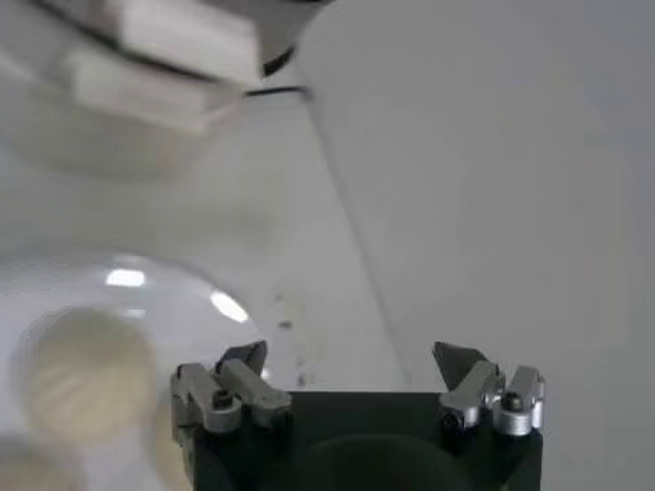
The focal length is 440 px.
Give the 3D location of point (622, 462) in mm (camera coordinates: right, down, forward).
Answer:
(256, 188, 373)

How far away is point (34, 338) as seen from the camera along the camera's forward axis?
0.934 ft

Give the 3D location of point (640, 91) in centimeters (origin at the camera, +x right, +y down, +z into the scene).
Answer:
(26.4, -12.9, 36.1)

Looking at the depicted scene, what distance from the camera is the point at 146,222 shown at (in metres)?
0.363

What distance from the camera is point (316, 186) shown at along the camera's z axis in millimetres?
492

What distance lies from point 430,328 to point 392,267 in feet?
0.284

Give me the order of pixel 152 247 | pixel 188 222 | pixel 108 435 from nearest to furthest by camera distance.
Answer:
pixel 108 435, pixel 152 247, pixel 188 222

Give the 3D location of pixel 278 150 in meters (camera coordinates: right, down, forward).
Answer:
(-0.053, -0.103, 0.475)

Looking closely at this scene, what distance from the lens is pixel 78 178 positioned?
0.345m

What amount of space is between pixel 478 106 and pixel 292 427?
0.443 metres

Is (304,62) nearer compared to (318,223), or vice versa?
(318,223)

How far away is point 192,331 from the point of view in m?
0.350

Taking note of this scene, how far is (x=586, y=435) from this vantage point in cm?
39.6

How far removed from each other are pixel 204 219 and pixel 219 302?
7.8 cm

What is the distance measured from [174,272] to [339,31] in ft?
1.407

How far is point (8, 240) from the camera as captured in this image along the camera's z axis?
30.1cm

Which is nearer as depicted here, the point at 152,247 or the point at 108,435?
the point at 108,435

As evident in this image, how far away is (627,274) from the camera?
0.369m

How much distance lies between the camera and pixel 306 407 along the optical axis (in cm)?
15.8

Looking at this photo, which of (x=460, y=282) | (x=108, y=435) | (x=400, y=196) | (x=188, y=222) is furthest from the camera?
(x=400, y=196)

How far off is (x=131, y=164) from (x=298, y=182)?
0.562 feet

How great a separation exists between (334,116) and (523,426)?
1.522ft

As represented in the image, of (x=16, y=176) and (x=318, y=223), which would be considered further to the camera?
(x=318, y=223)
